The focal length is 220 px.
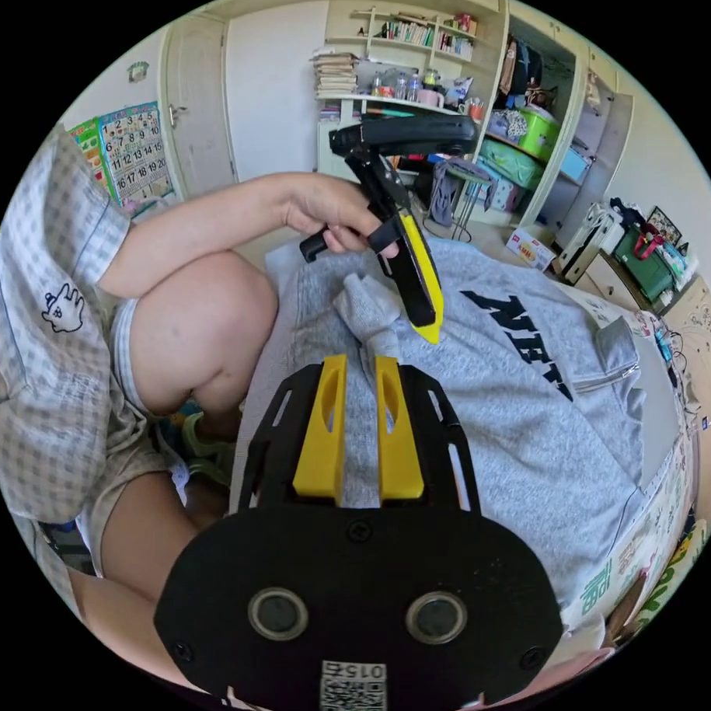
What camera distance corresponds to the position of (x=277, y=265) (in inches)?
19.49

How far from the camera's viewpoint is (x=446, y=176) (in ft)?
5.646

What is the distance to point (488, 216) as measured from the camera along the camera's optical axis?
234.3 centimetres

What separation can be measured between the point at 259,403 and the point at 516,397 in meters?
0.418

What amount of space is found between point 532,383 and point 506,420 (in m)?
0.111

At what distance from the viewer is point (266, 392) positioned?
1.045 ft

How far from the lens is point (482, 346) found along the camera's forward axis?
1.159 ft

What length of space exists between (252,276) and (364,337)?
257 millimetres

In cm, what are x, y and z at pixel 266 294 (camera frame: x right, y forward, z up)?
(-18.4, 42.4, 12.6)

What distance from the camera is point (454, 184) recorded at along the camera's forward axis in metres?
1.843

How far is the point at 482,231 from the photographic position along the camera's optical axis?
225.4cm

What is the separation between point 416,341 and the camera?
352 mm

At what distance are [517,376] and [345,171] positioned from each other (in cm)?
276.4

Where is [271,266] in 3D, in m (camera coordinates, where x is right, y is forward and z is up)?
(-0.206, 0.497, 0.216)

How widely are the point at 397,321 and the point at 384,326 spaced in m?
0.036

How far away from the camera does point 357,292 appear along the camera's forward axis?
1.201ft

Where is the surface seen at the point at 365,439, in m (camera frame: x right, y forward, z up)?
(0.012, 0.267, -0.106)

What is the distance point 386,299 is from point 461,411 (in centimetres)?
22.0
